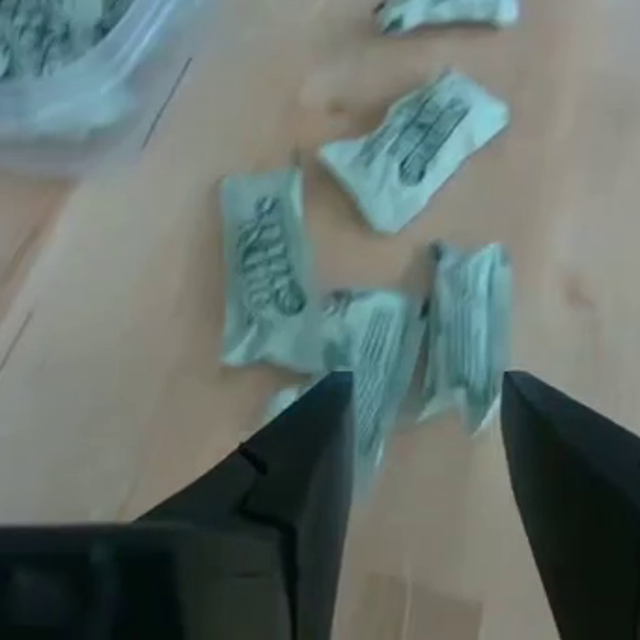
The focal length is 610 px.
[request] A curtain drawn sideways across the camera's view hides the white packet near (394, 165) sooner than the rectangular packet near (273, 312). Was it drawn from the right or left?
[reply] right
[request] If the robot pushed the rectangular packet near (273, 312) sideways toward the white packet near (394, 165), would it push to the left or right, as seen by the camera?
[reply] right
